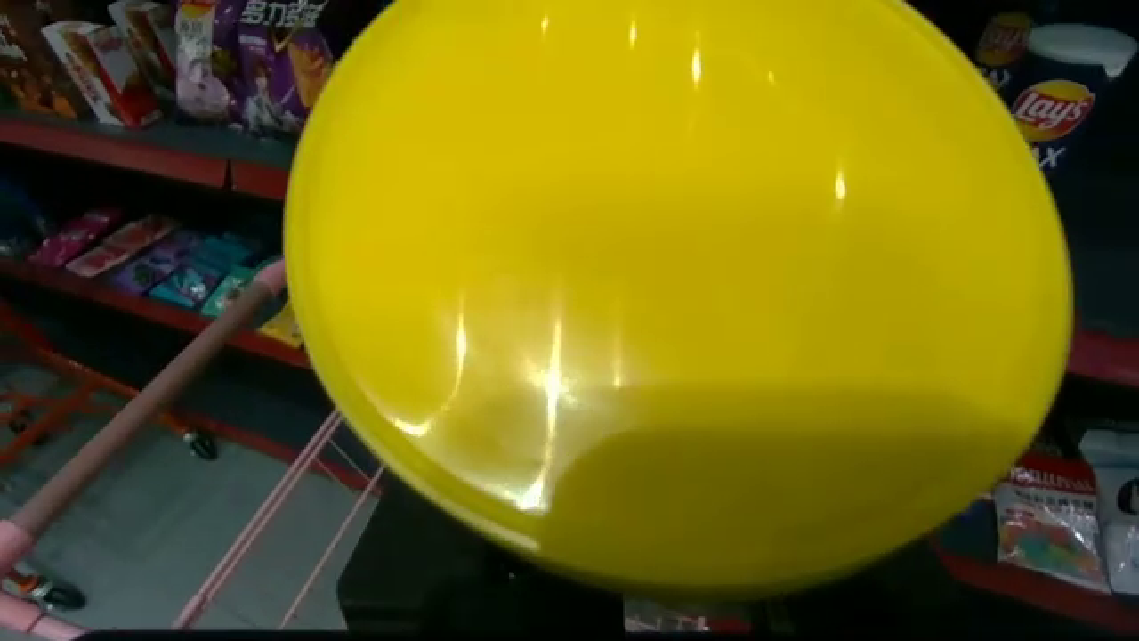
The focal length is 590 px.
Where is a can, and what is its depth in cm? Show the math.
Location: (1077, 56)
Edge pixels: (1022, 62), (1092, 108)
Span in pixels = √((1092 − 1022)² + (108 − 62)²) = 84 px
Real span ≈ 6.2 cm
Distance = focal length × real span / span in pixels = 590 × 6.2 / 84 = 43.5 cm
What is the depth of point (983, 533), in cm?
80.3
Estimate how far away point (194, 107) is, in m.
0.927
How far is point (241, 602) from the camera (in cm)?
137.4
